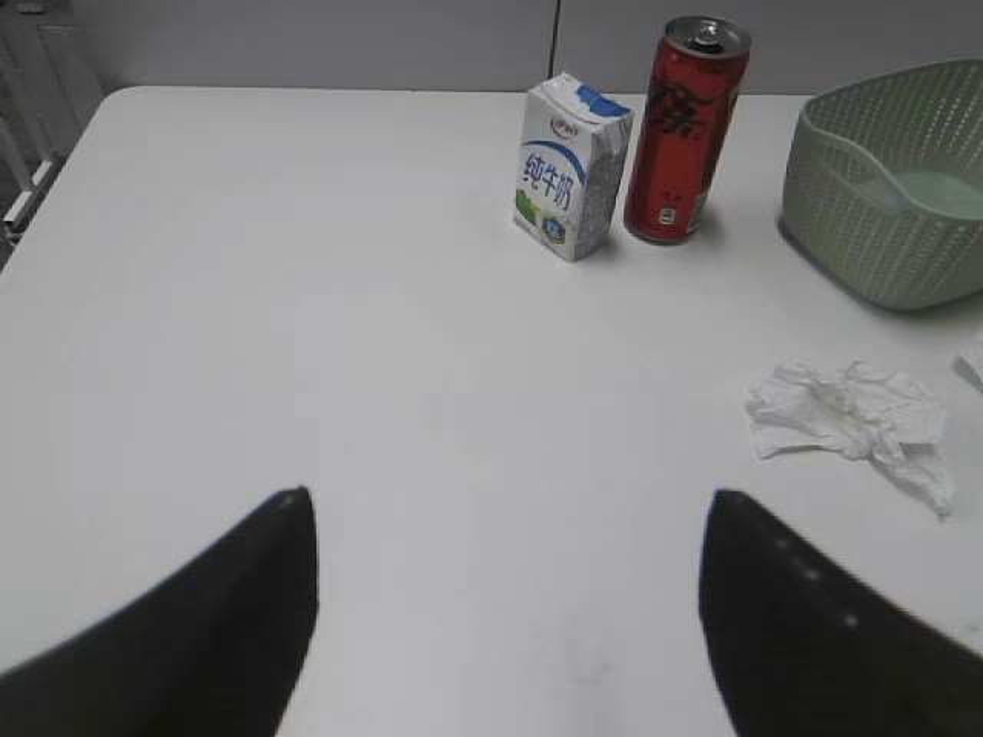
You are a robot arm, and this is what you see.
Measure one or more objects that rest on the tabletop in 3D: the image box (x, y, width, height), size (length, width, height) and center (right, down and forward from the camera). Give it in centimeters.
- white crumpled tissue: [745, 362, 209, 155], [10.6, 7.4, 1.7], [20.0, 2.6, 42.3] cm

